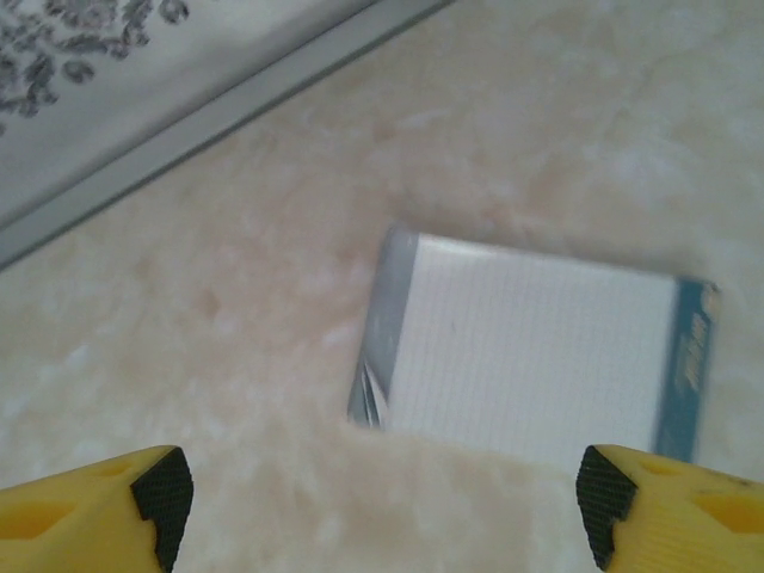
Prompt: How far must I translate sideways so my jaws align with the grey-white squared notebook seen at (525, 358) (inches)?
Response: 2.6 inches to the right.

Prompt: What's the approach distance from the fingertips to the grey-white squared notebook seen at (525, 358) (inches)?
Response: 4.4 inches.

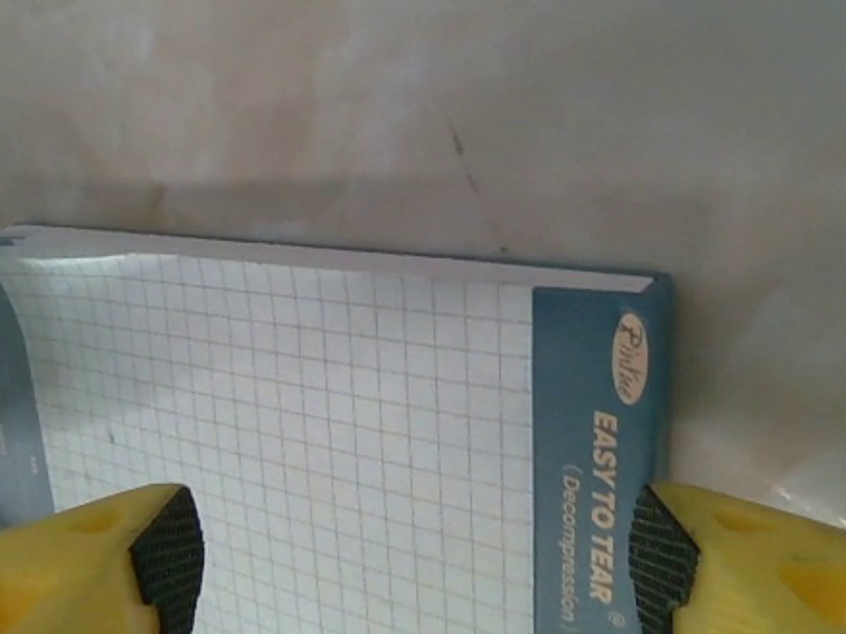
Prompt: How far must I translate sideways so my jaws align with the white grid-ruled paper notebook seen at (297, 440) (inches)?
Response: 0.9 inches to the left.

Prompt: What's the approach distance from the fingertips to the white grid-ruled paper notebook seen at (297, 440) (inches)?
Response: 1.8 inches.

